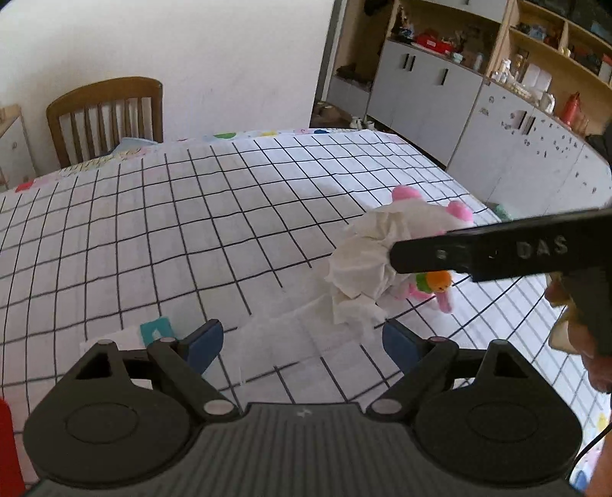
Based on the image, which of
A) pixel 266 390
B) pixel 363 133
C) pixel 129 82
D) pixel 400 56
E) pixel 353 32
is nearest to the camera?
pixel 266 390

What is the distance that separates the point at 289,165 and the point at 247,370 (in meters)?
0.316

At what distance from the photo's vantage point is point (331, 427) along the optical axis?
51 millimetres

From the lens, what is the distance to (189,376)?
0.072m

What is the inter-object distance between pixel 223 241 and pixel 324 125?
8.181ft

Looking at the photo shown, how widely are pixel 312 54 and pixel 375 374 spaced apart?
1298 millimetres

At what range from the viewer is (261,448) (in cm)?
4.4

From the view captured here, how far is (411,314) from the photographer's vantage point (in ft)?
0.888

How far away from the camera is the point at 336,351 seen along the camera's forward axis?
0.232 m

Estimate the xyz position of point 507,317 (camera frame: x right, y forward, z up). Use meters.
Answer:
(0.254, 0.285, -0.078)

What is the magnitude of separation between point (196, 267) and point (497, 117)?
2063mm

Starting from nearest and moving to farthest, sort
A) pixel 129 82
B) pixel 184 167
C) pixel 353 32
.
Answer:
pixel 184 167
pixel 129 82
pixel 353 32

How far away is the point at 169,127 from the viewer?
98.1cm

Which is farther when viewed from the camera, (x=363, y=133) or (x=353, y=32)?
(x=353, y=32)

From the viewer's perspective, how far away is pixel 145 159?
15.07 inches

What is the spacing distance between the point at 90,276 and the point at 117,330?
2.94 inches

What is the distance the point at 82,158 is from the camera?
31.08 inches

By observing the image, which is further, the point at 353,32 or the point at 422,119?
the point at 353,32

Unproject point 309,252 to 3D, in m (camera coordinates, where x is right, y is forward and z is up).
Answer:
(0.006, 0.307, 0.003)

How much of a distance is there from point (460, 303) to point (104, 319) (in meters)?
0.368

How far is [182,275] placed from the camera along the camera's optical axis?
25.8 centimetres

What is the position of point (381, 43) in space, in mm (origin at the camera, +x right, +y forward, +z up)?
(734, 2075, 1993)

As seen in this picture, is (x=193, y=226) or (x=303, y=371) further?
(x=193, y=226)
